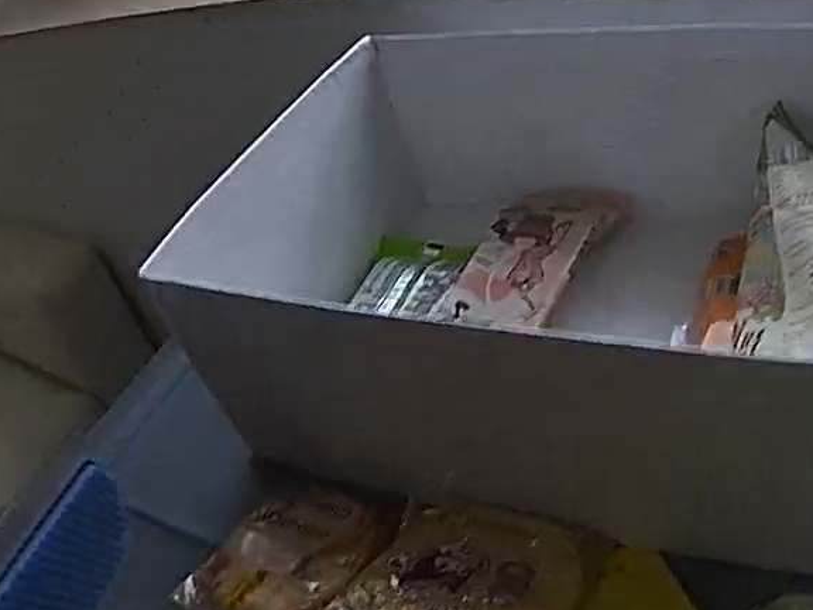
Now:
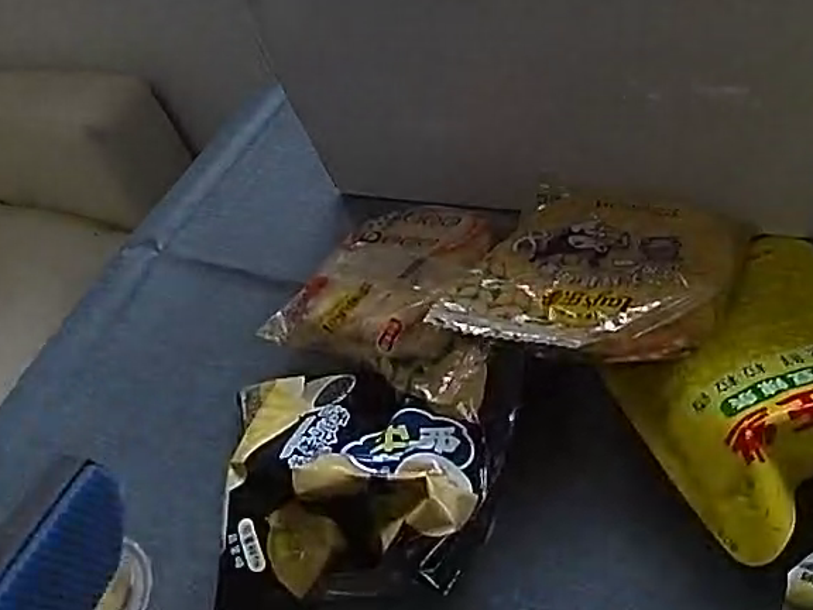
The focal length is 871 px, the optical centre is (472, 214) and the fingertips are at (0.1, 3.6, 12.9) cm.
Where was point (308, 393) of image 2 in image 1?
out of view
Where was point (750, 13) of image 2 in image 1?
[602, 396]
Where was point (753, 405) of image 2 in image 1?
out of view
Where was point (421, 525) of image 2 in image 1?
out of view
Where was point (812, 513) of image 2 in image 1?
out of view
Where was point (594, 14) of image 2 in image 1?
[464, 379]
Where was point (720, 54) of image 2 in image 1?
[576, 420]
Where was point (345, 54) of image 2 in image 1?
[248, 358]
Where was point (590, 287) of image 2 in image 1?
out of view
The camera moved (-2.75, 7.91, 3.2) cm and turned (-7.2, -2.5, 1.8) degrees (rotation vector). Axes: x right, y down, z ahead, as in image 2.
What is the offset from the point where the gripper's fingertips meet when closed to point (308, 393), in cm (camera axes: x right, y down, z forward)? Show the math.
Same point in image 1: out of view, so can't triangulate
Estimated depth ≈ 28.6 cm
Right of the camera ≈ -5.6 cm
Down from the camera ≈ 6.0 cm
From the fingertips = (right, down, depth) - fingertips = (-5.6, 6.0, 28.6) - (0.1, 3.6, 12.9) = (-5.7, 2.4, 15.7) cm
Between the fingers? no
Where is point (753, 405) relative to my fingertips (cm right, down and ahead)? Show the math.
Same point in image 1: out of view, so can't triangulate
Estimated depth ≈ 20.9 cm
Right of the camera ≈ 7.1 cm
Down from the camera ≈ 4.9 cm
From the fingertips = (right, down, depth) - fingertips = (7.1, 4.9, 20.9) - (0.1, 3.6, 12.9) = (7.0, 1.3, 8.0) cm
Between the fingers? no
